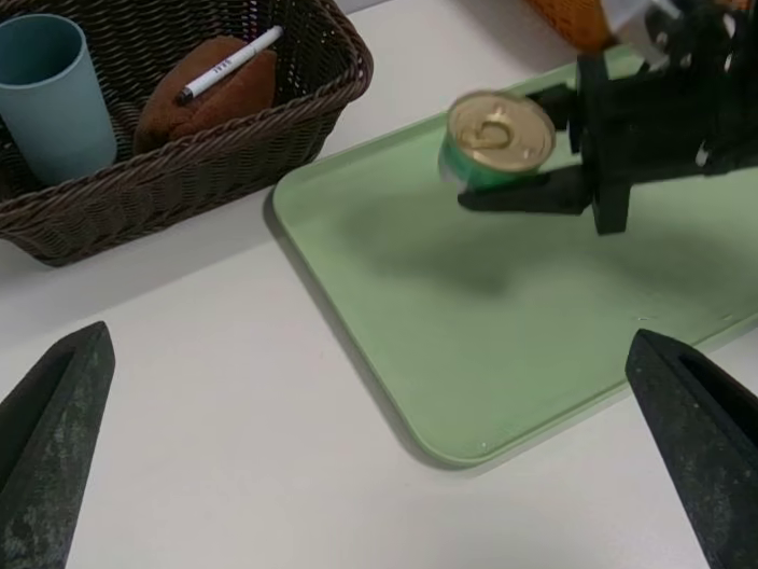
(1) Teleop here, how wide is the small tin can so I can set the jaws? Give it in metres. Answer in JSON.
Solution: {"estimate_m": 0.067}
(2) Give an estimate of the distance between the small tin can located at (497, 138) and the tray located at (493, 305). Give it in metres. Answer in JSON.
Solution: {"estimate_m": 0.122}
